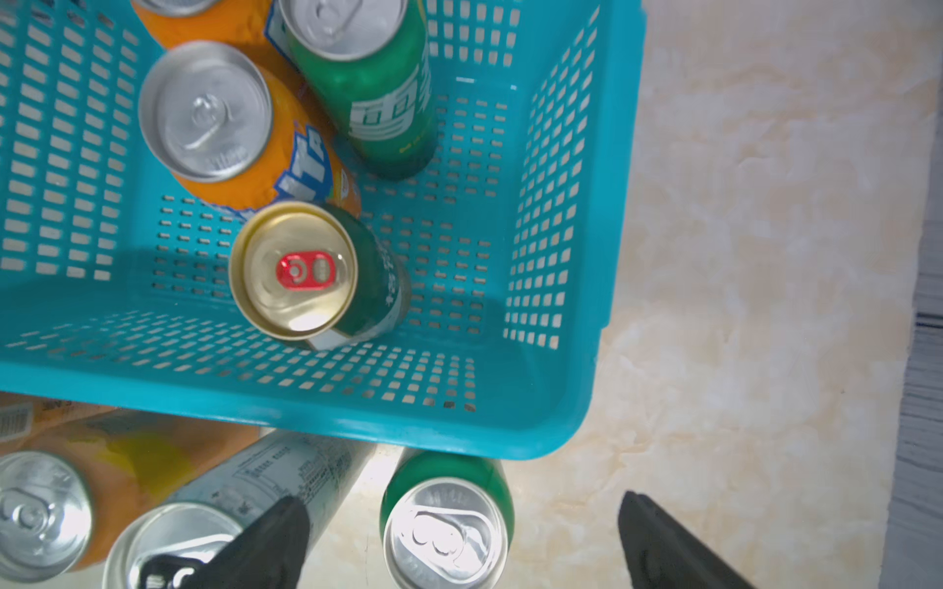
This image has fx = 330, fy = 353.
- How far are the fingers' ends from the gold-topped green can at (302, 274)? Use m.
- 0.103 meters.
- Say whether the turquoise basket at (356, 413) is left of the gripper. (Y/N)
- Y.
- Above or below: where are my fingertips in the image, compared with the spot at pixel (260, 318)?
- In the image, the fingertips are below the spot at pixel (260, 318).
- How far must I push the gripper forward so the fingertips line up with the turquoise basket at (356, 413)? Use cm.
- 5.3 centimeters from the fingertips.
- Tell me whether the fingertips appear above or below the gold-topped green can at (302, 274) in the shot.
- In the shot, the fingertips are below the gold-topped green can at (302, 274).
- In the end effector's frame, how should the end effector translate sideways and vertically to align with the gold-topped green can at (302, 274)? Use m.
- It's 0.069 meters left and 0.039 meters up.
